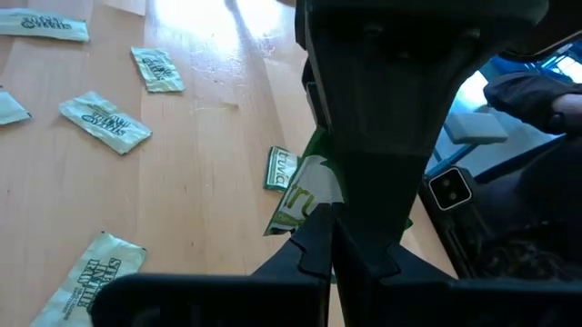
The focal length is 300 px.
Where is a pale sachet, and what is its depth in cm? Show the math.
Location: (89, 110)
Edges: (73, 99), (137, 143)
Size in the image = √((137 − 73)² + (143 − 99)²) = 78 px
Physical size ≈ 6.2 cm
Distance from the camera = focal length × physical size ÷ size in the image = 300 × 6.2 ÷ 78 = 23.8 cm
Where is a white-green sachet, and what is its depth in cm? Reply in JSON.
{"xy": [15, 113], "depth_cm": 20.7}
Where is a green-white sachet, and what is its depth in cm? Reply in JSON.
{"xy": [158, 69], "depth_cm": 29.3}
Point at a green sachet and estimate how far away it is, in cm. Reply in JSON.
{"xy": [316, 185], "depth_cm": 10.7}
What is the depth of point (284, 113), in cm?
34.8
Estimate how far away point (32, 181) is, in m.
0.19
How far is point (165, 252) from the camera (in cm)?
20.5
